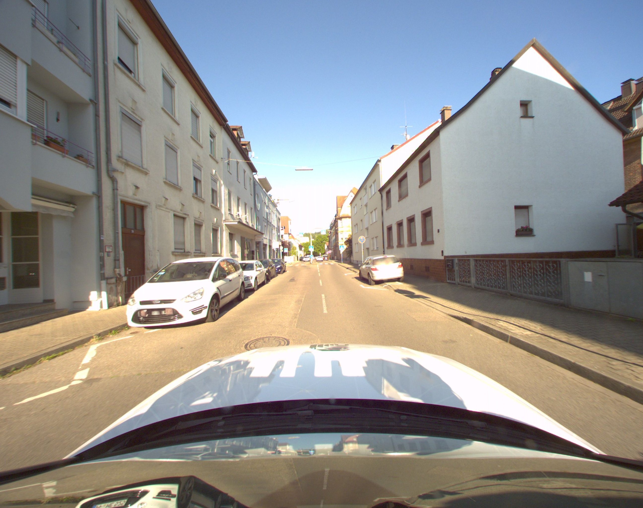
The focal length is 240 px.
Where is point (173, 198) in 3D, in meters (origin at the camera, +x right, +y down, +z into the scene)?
(-7.22, -2.51, 11.36)

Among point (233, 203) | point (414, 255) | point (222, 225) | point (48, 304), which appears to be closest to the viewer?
point (48, 304)

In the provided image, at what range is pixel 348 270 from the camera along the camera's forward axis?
24.9 meters

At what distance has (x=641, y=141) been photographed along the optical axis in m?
2.67

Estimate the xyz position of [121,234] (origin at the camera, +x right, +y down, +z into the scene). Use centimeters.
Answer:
(-710, -63, 837)

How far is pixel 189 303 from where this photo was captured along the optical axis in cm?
534

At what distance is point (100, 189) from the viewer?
7370 mm

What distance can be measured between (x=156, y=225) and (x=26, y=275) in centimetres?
392

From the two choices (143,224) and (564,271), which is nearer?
(564,271)

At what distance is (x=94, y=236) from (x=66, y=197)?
1.29m

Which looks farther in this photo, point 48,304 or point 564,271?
point 48,304

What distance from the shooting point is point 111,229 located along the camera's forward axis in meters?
7.84

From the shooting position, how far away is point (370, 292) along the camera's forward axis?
973cm

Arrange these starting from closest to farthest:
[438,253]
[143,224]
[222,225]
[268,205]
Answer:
[143,224], [438,253], [222,225], [268,205]

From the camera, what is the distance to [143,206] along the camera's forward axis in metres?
9.51

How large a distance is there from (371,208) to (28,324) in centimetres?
2369

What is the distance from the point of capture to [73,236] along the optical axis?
23.5 ft

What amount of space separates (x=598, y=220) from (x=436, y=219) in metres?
8.17

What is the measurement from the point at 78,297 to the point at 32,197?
3.23 meters

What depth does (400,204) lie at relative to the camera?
16461 mm

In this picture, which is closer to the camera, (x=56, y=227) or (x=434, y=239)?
(x=56, y=227)

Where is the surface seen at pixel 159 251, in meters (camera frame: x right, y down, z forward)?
(-7.14, -0.03, 10.34)

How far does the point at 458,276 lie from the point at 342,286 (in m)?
5.15
